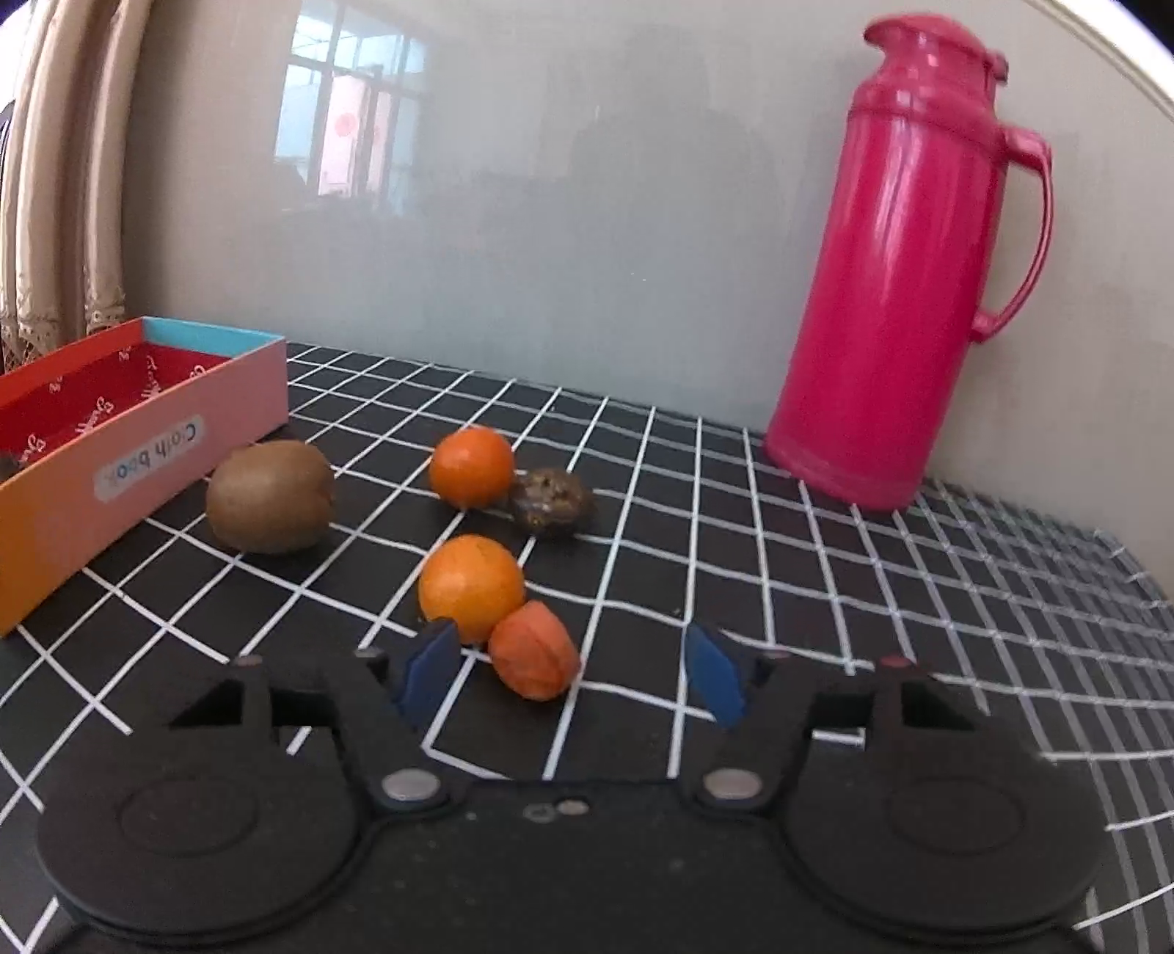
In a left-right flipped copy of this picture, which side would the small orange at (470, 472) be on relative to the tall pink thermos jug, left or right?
right
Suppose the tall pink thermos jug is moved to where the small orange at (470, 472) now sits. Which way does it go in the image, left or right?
left
